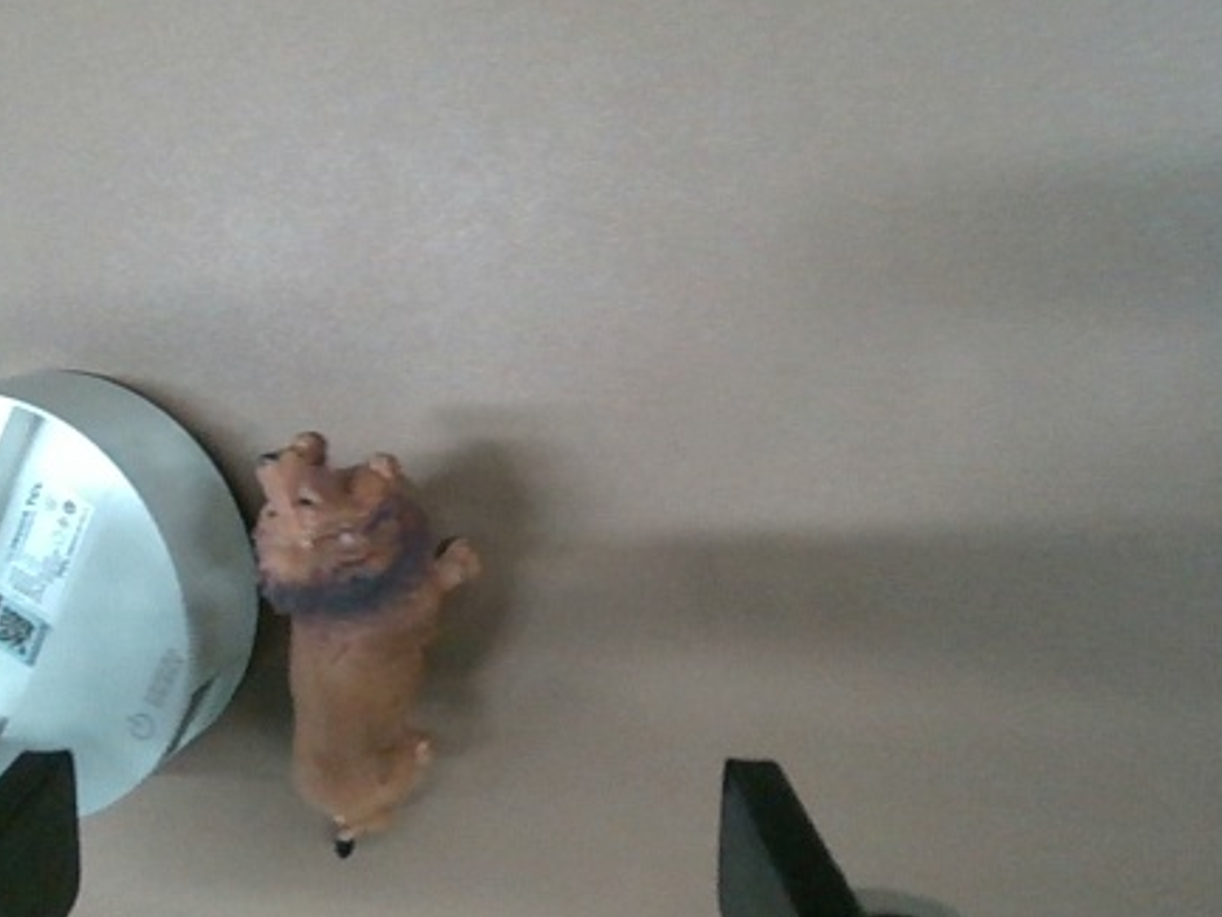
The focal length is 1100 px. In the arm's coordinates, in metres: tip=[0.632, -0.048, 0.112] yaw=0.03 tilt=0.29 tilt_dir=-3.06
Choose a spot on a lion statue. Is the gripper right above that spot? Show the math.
Lion statue: pixel (351, 647)
Spot straight below the gripper: (560, 609)
Error right in the image ≈ -0.032 m
Error up in the image ≈ 0.007 m (measured parallel to the ground, though from here the point appears below the landing spot)
Image right, in the arm's axes = (cos(yaw), sin(yaw)) = (cos(0.03), sin(0.03)) = (1.000, 0.030)
Image up, in the arm's axes = (-sin(yaw), cos(yaw)) = (-0.030, 1.000)
Move = error right × image right + error up × image up = -0.032 × (1.000, 0.030) + 0.007 × (-0.030, 1.000) = (-0.032, 0.006) m
Goal = tip + move = (0.632, -0.048) + (-0.032, 0.006) = (0.600, -0.042) m
Length of the move = √((-0.032)² + 0.006²) = 0.033 m
Lined up (within 0.02 m)? 0.033 ≥ 0.02, so no
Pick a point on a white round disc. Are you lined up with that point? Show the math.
White round disc: pixel (35, 593)
Spot straight below the gripper: (560, 609)
Error right in the image ≈ -0.137 m
Error up in the image ≈ 0.002 m
Image right, in the arm's axes = (cos(yaw), sin(yaw)) = (cos(0.03), sin(0.03)) = (1.000, 0.030)
Image up, in the arm's axes = (-sin(yaw), cos(yaw)) = (-0.030, 1.000)
Move = error right × image right + error up × image up = -0.137 × (1.000, 0.030) + 0.002 × (-0.030, 1.000) = (-0.137, -0.002) m
Goal = tip + move = (0.632, -0.048) + (-0.137, -0.002) = (0.495, -0.050) m
Length of the move = √((-0.137)² + (-0.002)²) = 0.137 m
Lined up (within 0.02 m)? 0.137 ≥ 0.02, so no
